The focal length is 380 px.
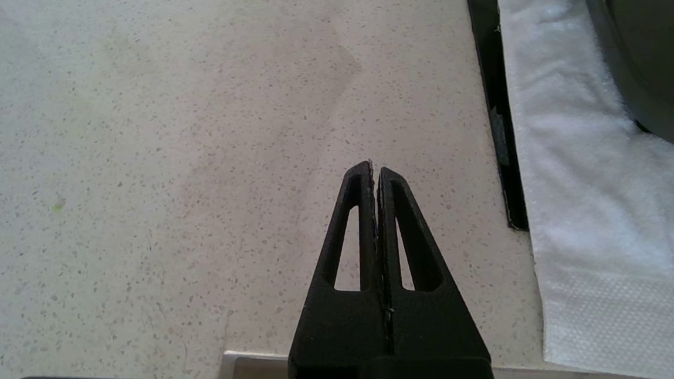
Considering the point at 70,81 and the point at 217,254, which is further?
the point at 70,81

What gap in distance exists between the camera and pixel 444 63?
347mm

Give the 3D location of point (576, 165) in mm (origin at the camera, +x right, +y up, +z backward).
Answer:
(184, 19, -292)

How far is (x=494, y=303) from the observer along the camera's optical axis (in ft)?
0.805

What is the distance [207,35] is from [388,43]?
0.552ft

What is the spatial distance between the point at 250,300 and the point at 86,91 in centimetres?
23.2

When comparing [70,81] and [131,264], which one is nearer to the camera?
[131,264]

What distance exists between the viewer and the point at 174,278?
242 millimetres

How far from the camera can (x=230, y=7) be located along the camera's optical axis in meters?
0.376

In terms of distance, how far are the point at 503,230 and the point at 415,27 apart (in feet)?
0.707

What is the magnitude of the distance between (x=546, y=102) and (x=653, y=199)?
0.107 metres

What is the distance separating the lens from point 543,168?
0.953 feet

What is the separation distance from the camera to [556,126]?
1.019ft

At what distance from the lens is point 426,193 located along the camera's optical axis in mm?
282

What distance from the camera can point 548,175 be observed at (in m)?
0.287

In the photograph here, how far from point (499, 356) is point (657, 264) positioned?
12.9 centimetres

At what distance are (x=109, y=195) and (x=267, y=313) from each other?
5.66 inches

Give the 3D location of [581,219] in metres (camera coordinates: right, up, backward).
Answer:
(0.174, -0.021, -0.270)

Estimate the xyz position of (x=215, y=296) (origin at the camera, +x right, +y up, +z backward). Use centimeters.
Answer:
(-7.6, -6.7, -23.8)

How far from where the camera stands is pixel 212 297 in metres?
0.237
